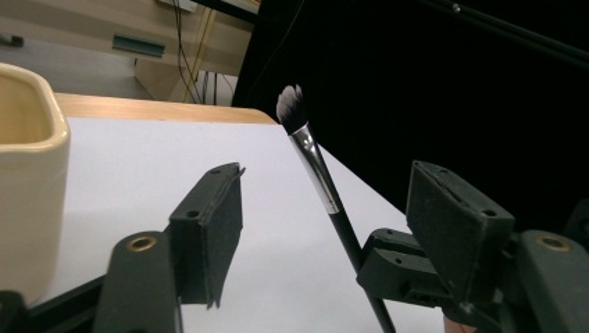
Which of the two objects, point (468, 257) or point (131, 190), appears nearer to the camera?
point (468, 257)

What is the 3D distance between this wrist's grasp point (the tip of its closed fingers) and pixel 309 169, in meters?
0.009

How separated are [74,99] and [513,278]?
1.562 ft

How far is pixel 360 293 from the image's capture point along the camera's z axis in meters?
0.289

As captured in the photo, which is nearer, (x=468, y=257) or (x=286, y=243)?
(x=468, y=257)

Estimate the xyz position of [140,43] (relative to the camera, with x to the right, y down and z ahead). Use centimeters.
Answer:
(-67.7, -54.1, 131.6)

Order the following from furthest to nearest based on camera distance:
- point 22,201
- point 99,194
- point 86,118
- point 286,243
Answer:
point 86,118 → point 286,243 → point 99,194 → point 22,201

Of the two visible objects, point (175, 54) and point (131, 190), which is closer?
point (131, 190)

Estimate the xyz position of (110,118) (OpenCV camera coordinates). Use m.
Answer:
(-0.216, -0.056, 0.350)

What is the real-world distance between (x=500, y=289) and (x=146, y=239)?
0.271ft

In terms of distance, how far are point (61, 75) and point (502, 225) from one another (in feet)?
6.629

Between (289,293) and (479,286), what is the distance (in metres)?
0.202

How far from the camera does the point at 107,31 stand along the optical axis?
1.206m

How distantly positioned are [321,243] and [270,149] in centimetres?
18.9

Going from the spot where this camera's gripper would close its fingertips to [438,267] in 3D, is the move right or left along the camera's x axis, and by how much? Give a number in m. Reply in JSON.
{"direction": "right", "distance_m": 0.032}

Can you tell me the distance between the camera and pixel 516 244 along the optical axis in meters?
0.068

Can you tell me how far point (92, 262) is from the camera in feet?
0.662

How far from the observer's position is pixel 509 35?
86.3 centimetres

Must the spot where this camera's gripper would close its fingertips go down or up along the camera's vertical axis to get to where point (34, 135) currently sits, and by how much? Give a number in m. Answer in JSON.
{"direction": "up", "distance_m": 0.025}

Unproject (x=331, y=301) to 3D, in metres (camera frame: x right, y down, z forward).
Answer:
(0.032, 0.119, 0.265)

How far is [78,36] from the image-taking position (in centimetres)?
116.0

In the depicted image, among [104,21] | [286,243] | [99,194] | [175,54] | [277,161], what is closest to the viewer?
[99,194]

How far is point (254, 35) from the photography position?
131.6 centimetres

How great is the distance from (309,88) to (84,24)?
0.967 meters

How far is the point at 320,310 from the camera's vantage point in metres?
0.252

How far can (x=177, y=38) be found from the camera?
139.1 cm

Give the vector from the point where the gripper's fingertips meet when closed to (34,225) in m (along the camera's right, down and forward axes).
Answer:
(-0.127, 0.019, 0.021)
